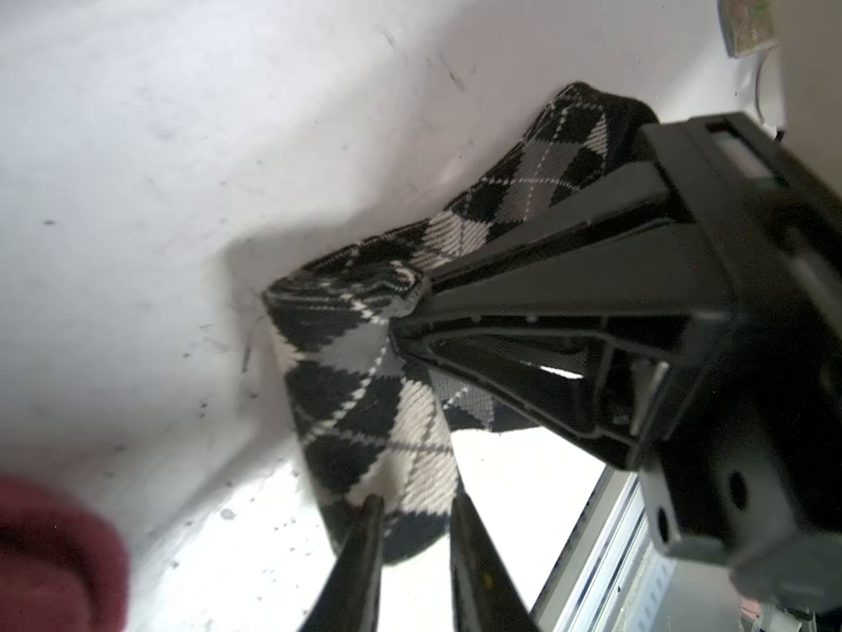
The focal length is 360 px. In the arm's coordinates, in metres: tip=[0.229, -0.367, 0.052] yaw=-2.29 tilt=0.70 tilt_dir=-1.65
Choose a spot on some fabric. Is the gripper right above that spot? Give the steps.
Fabric: pixel (377, 411)
Going straight down, the gripper lands at: (398, 499)
Offset right in the picture ≈ -0.005 m
Offset up in the picture ≈ 0.024 m
Picture right, in the arm's axes = (cos(yaw), sin(yaw)) = (cos(-2.29), sin(-2.29)) = (-0.659, -0.752)
Picture up, in the arm's axes = (-sin(yaw), cos(yaw)) = (0.752, -0.659)
Move = offset right × picture right + offset up × picture up = -0.005 × (-0.659, -0.752) + 0.024 × (0.752, -0.659) = (0.021, -0.012) m
New position = tip + move = (0.229, -0.367) + (0.021, -0.012) = (0.250, -0.379) m
Distance to move = √(0.021² + (-0.012)²) = 0.024 m
Lined up (within 0.02 m)? 0.024 ≥ 0.02, so no
